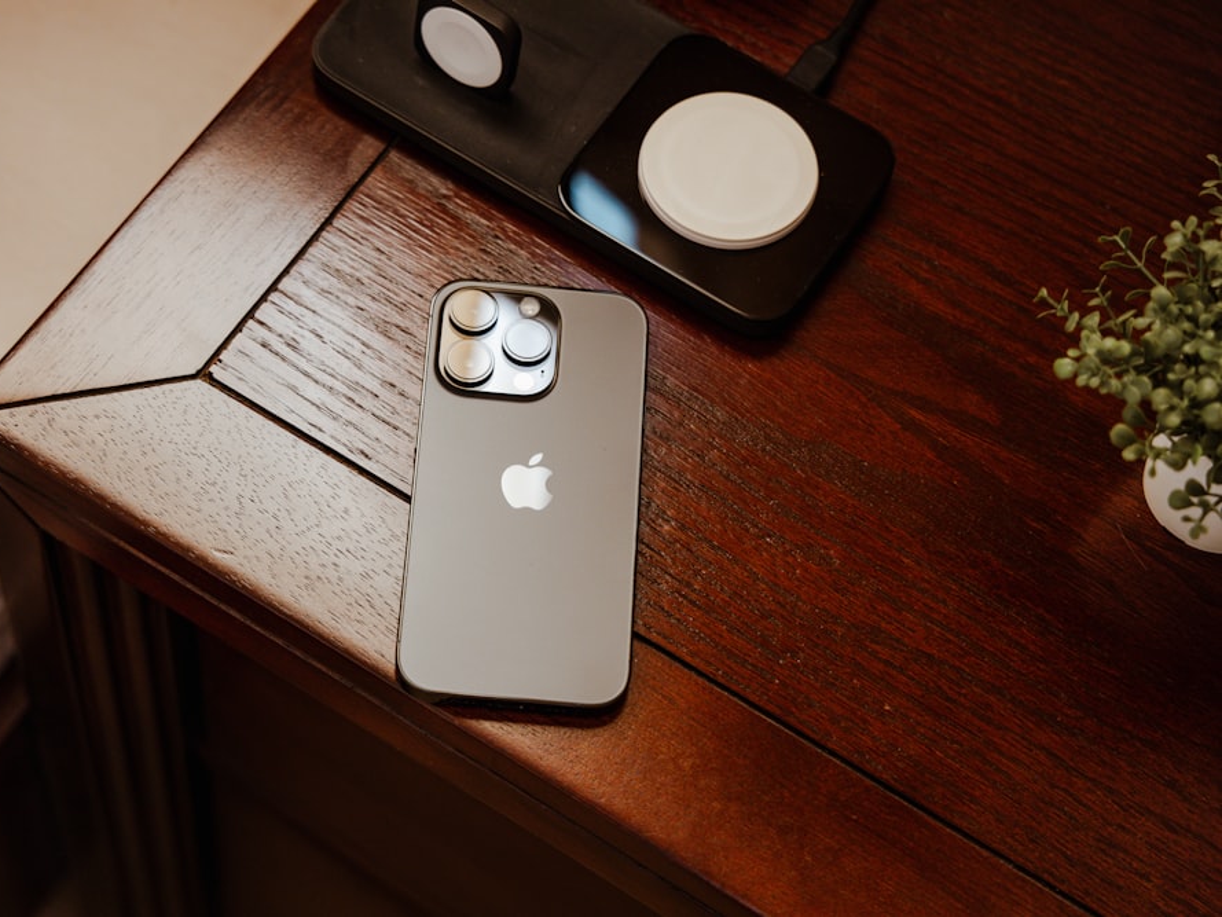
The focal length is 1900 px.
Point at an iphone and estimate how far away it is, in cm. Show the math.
Position in the image: (524, 495)
Edge pixels: (512, 701), (540, 289)
Span in pixels = √((540 − 512)² + (701 − 289)²) = 413 px
Real span ≈ 13.0 cm
Depth = focal length × real span ÷ span in pixels = 1900 × 13.0 ÷ 413 = 59.8 cm
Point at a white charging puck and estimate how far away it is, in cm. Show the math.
Position in the image: (729, 171)
Edge pixels: (639, 154), (817, 186)
Span in pixels = √((817 − 639)² + (186 − 154)²) = 181 px
Real span ≈ 6.1 cm
Depth = focal length × real span ÷ span in pixels = 1900 × 6.1 ÷ 181 = 64.0 cm
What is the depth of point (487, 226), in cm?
64.0
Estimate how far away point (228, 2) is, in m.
0.792
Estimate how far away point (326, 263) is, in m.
0.627
